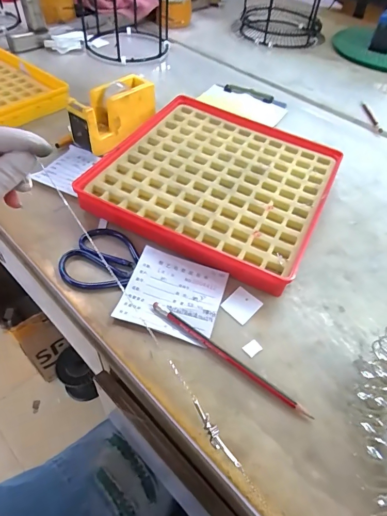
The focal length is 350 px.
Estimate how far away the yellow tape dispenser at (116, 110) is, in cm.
50.9
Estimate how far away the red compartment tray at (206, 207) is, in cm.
46.7
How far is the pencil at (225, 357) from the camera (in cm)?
31.4
